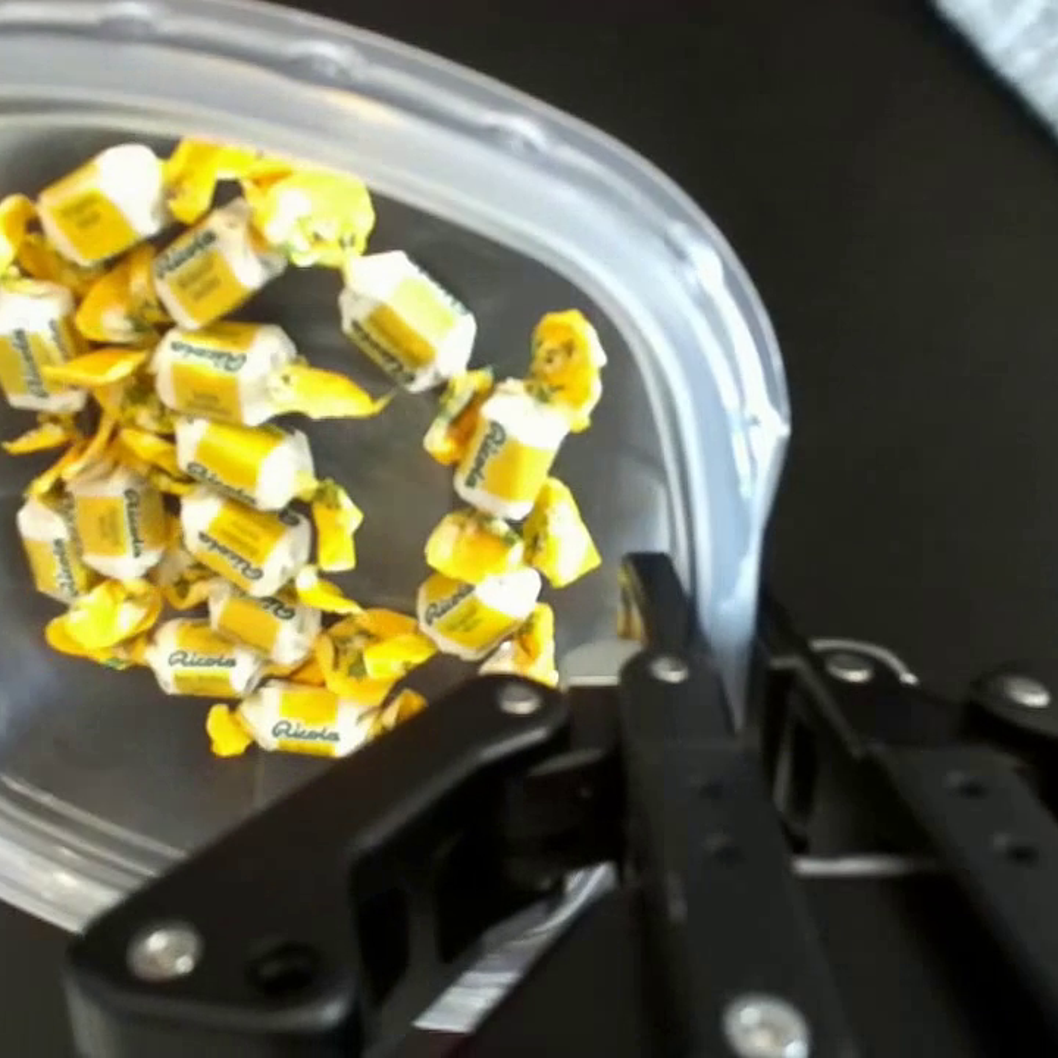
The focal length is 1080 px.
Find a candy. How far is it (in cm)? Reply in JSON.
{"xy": [470, 612], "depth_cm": 18.6}
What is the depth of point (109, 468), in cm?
18.9
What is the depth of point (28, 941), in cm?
30.8
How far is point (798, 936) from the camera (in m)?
0.077
